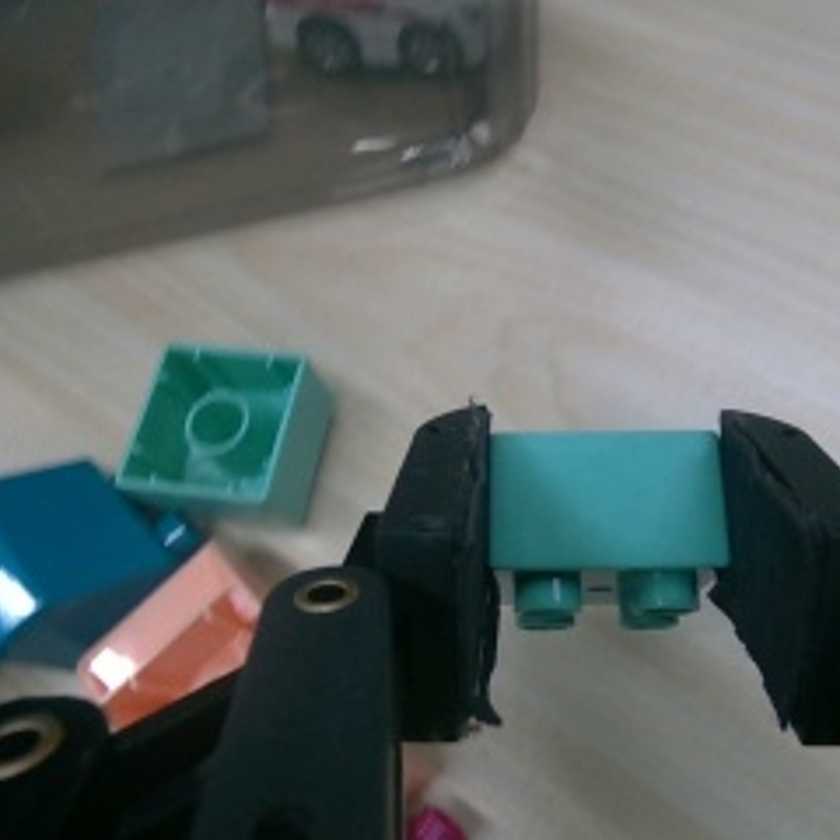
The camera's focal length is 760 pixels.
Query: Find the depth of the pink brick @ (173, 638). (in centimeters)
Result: About 13.6 cm.
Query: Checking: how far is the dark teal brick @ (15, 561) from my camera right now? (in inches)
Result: About 5.2 in.
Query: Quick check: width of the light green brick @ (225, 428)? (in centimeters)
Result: About 3.6 cm.
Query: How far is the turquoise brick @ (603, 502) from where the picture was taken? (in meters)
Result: About 0.094 m.
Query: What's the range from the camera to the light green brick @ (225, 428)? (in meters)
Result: About 0.157 m.
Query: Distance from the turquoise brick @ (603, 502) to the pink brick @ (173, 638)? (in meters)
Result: About 0.089 m.
